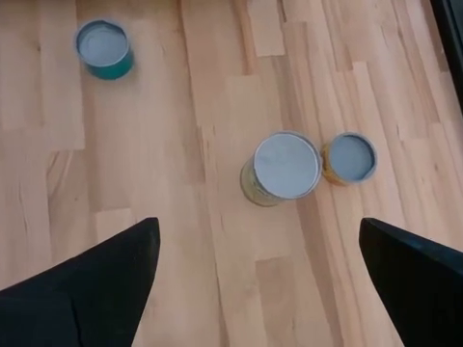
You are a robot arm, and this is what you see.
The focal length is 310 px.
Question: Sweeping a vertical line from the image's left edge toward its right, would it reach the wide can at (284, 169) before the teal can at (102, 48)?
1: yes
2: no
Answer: 2

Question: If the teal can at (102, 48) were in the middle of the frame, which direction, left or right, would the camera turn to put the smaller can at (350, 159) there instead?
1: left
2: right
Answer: 2

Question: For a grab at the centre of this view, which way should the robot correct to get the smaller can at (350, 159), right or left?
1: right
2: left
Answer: 1

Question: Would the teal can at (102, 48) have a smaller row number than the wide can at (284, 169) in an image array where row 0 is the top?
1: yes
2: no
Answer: 1

